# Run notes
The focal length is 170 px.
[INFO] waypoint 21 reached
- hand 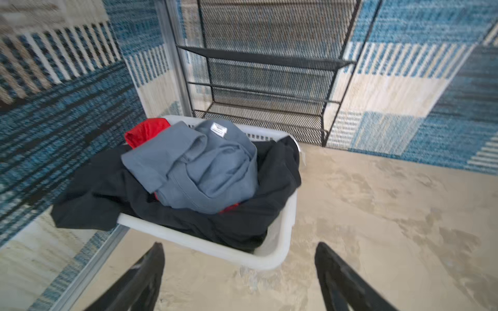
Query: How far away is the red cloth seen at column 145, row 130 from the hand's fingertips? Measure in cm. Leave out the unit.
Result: 37.1
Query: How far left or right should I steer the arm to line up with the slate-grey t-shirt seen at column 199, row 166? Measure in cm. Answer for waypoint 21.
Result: 6.2 left
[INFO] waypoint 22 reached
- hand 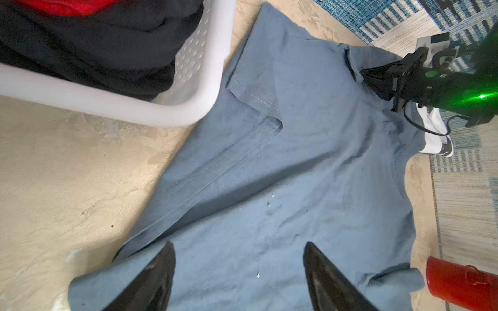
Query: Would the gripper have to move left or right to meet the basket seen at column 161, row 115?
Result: left
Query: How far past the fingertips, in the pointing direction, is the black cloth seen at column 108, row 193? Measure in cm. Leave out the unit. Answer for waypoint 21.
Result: 13.6
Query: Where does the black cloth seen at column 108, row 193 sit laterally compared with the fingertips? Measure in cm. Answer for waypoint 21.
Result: 18.5 left
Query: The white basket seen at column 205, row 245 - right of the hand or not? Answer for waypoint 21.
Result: nope
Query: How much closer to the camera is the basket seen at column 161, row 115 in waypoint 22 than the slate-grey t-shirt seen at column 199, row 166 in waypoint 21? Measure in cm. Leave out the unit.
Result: 16.4
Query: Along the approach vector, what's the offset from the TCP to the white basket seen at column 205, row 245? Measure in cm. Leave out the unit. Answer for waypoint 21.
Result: 8.4
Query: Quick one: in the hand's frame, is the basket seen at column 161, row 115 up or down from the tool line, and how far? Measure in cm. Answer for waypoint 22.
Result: 5.7 up
